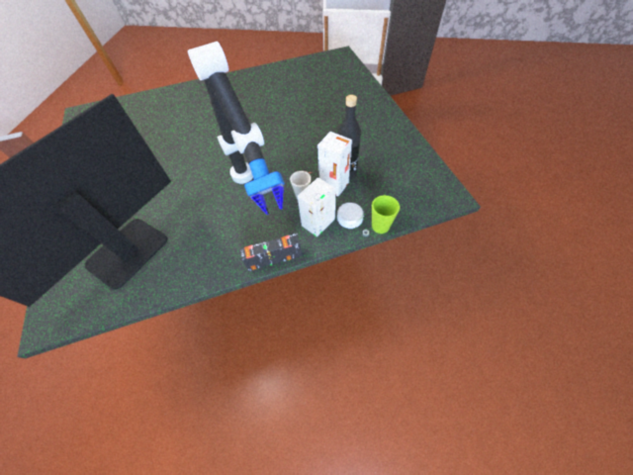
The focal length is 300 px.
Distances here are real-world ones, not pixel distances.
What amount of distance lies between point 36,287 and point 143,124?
2.752 ft

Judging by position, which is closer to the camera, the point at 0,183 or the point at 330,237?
the point at 0,183

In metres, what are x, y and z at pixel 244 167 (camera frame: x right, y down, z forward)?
(-0.259, -0.252, 1.065)

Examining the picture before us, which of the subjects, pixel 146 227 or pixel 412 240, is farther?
pixel 412 240

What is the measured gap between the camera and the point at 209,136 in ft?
4.10

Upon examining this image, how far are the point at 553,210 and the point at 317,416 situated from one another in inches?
79.05

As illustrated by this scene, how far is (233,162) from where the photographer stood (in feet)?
3.38

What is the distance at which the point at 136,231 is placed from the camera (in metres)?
0.99

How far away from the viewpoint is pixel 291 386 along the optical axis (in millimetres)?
1506

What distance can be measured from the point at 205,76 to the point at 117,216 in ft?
1.60

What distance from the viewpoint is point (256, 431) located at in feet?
4.62

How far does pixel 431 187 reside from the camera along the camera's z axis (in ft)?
3.45

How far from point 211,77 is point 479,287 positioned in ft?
5.70

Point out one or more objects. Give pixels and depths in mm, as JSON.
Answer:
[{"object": "can", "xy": [350, 215], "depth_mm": 960}, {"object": "box", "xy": [316, 206], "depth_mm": 837}, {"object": "monitor", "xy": [78, 204], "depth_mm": 735}]

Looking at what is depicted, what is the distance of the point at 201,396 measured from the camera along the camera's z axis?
4.917 ft

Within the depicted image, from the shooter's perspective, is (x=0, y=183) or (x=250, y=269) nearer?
(x=0, y=183)

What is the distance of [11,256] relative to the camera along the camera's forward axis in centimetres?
68.3

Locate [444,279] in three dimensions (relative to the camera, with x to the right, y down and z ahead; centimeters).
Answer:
(77.2, 25.3, 177.9)
